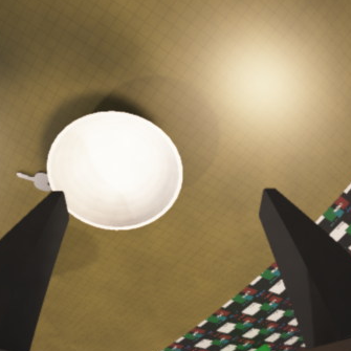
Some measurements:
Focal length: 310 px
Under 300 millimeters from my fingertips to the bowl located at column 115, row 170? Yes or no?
yes
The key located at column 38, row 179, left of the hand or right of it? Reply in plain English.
Relative to the end effector, the key located at column 38, row 179 falls on the left.
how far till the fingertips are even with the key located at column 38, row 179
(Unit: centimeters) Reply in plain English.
Measured along the approach axis, the fingertips are short of the key located at column 38, row 179 by 13.0 centimeters.
